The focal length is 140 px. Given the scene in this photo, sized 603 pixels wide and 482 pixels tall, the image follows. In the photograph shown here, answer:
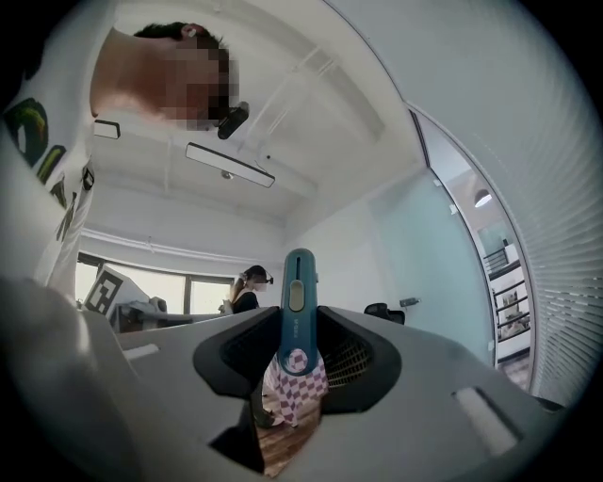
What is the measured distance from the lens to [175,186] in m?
2.246

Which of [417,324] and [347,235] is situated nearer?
[417,324]

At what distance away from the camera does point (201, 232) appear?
93.85 inches

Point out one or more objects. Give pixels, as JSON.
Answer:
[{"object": "knife", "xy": [299, 302]}]

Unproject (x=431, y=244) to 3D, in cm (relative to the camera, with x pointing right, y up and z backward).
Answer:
(135.8, -6.7, -118.7)

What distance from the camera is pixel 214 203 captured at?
108.35 inches

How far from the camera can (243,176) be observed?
5.984 feet

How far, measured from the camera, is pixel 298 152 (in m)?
2.254

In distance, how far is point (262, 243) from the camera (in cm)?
311.2

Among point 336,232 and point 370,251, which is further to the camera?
point 336,232

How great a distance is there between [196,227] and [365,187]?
3072mm

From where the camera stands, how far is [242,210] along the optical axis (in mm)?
3124

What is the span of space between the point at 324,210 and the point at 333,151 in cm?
110.3

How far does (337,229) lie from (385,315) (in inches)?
57.00

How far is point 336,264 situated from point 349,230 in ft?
1.832

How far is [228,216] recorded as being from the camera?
2.863 metres

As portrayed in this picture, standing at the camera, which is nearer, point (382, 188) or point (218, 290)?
point (382, 188)

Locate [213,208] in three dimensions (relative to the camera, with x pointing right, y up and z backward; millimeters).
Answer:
(-1866, 625, -2701)
